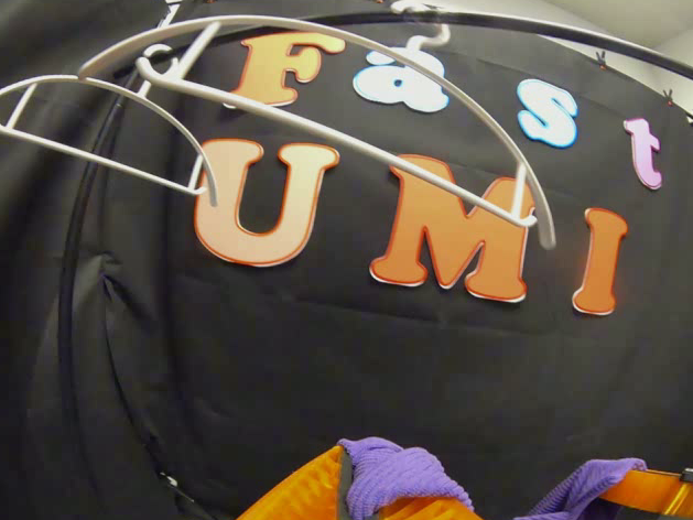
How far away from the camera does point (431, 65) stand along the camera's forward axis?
753 mm

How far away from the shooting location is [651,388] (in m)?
0.57

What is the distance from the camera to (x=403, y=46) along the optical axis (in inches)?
29.79

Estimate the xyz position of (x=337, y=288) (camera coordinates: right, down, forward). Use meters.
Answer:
(-0.018, 0.064, 0.710)

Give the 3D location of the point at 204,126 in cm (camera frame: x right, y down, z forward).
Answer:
(-34.9, -37.6, 76.0)

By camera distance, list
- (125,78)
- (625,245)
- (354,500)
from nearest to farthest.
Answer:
(354,500) < (125,78) < (625,245)

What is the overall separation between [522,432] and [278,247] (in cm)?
73.6

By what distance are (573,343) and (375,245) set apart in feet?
1.73

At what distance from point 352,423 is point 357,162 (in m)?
0.64

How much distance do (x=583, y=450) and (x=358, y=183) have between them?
91.5 centimetres

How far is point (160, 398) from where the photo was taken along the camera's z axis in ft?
2.35

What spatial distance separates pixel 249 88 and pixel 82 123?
41.6cm

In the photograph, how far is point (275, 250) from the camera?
28.44 inches

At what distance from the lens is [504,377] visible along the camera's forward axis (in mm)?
675

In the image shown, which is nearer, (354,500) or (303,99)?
(354,500)

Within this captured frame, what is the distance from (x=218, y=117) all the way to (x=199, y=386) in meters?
0.72

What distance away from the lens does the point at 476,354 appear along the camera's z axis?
682 mm

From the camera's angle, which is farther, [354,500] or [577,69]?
[577,69]

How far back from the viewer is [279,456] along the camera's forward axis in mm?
672

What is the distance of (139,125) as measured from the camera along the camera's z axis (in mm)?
735

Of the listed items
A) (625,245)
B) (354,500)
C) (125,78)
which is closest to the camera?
(354,500)

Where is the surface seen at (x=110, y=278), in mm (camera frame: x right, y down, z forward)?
(-557, 38, 697)

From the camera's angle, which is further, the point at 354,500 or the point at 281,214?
the point at 281,214
